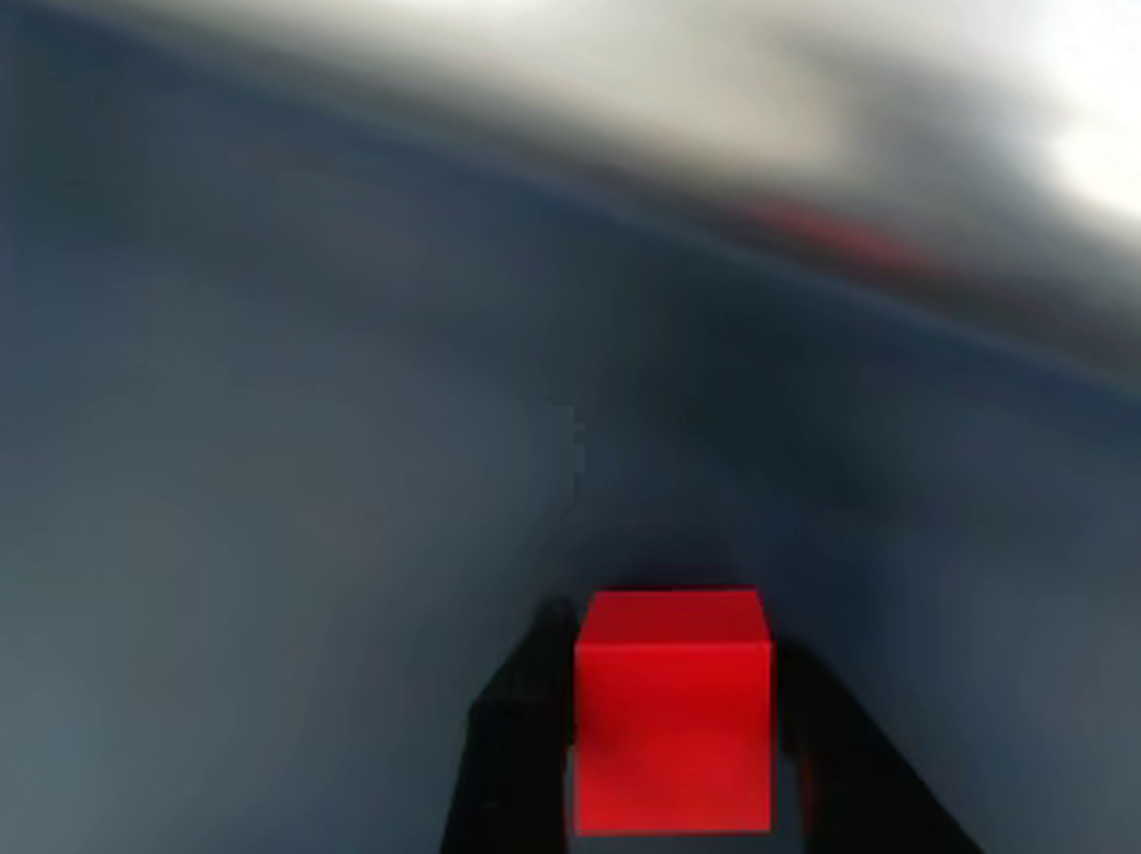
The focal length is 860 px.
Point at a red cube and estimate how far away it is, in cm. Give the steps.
Position in the image: (673, 705)
Endpoints: (673, 589), (673, 834)
Size in the image = 834 - 589 = 245 px
Actual size ≈ 3.7 cm
Depth = focal length × actual size / size in the image = 860 × 3.7 / 245 = 13.0 cm
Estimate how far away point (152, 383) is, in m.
0.15
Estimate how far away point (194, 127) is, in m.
0.15
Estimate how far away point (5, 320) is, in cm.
15.6
